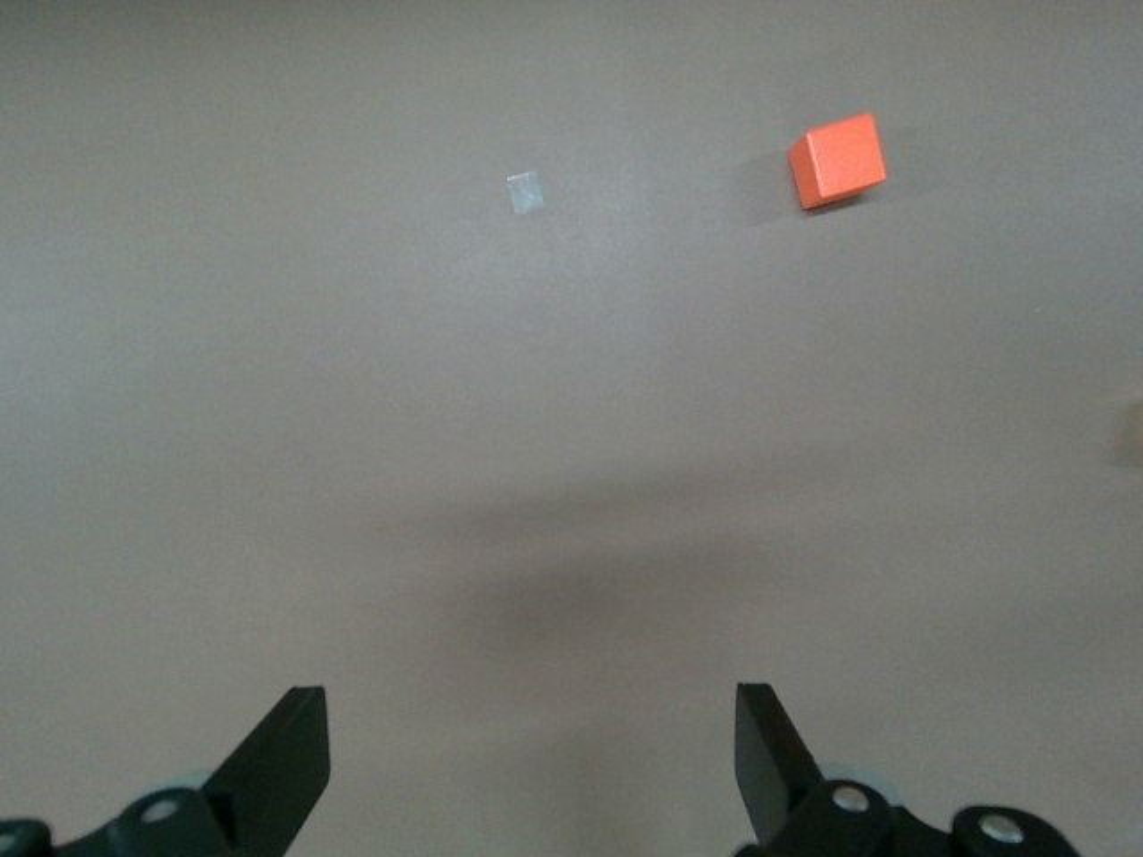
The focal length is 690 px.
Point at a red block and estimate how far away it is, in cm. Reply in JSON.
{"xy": [834, 161], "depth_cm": 49.7}
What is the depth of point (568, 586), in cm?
59.0
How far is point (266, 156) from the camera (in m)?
0.55
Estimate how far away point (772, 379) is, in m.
0.56
